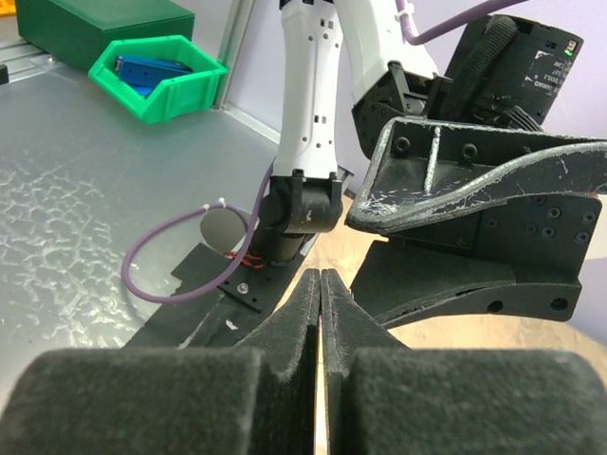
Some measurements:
What's the camera depth reading for the point at <537, 261>? A rough figure will do. -> Looking through the camera, the point at <537, 261> is about 192 millimetres away.
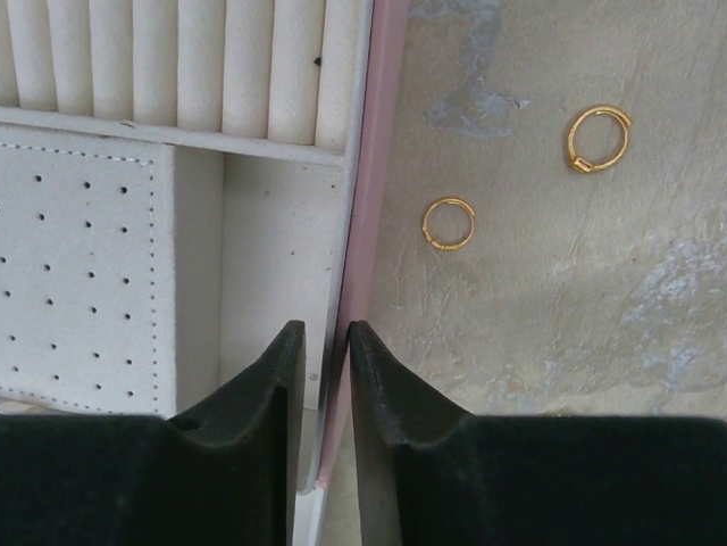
What's the camera depth reading for the point at <113, 176>? A rough figure will do. -> Looking through the camera, the point at <113, 176> is about 138 millimetres away.
